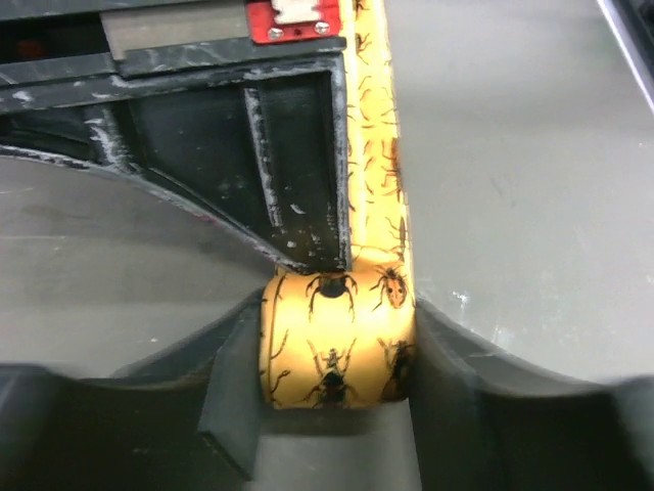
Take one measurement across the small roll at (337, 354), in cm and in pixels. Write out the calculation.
Real size ≈ 3.9 cm
Opposite edges: (336, 273), (338, 407)
Size in the image = √((338 - 336)² + (407 - 273)²) = 134 px
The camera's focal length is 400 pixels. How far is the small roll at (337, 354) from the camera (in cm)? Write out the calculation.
Distance = focal length · real size / size in the image = 400 · 3.9 / 134 = 11.6 cm
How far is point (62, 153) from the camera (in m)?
0.09
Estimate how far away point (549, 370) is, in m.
0.15
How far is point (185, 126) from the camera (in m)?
0.09
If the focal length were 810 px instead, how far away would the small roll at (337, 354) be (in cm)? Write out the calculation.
Distance = focal length · real size / size in the image = 810 · 3.9 / 134 = 23.6 cm
